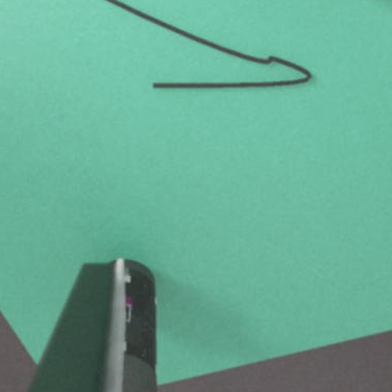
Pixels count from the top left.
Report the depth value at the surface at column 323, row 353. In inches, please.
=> That's 75.3 inches.
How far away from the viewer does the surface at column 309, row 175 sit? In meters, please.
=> Approximately 0.415 meters.
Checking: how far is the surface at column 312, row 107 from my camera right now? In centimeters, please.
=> About 38.2 centimeters from the camera.
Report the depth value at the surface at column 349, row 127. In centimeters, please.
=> 39.5 centimeters.
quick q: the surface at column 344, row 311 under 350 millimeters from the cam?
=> no
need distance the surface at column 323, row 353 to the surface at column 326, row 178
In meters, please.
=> Just about 1.703 meters.
